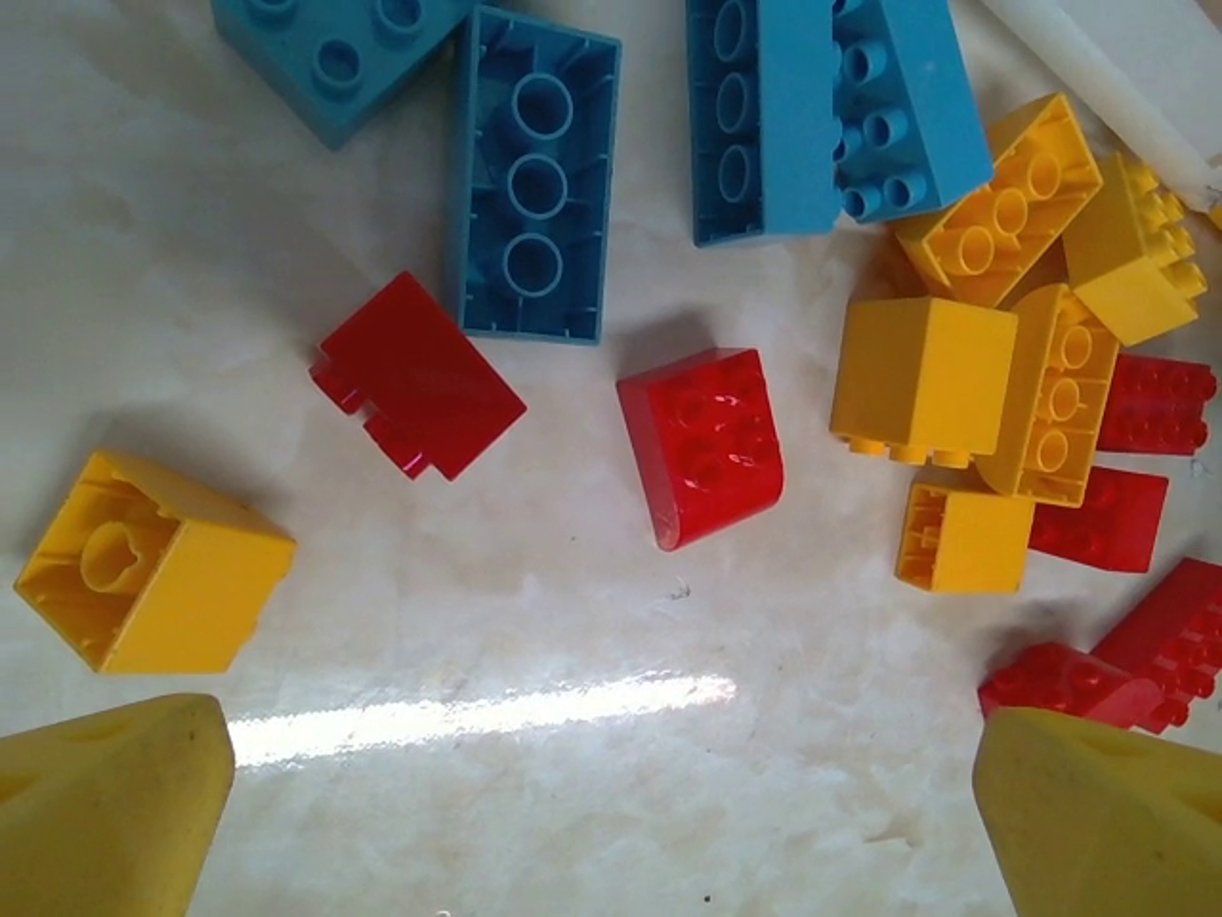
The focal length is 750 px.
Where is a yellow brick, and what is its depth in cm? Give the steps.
Pixel: (155, 572)
Edge pixels: (55, 519), (249, 635)
Size in pixels = sqrt((249 - 55)^2 + (635 - 519)^2) = 226 px
Real size: about 4.2 cm
Depth = focal length * real size / size in pixels = 750 * 4.2 / 226 = 13.9 cm
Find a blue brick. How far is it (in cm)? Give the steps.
Pixel: (537, 81)
Edge pixels: (457, 170), (609, 181)
Size in pixels = sqrt((609 - 457)^2 + (181 - 170)^2) = 152 px
Real size: about 3.2 cm
Depth = focal length * real size / size in pixels = 750 * 3.2 / 152 = 15.8 cm
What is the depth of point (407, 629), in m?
0.182
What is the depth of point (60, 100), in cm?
14.1
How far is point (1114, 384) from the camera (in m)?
0.238
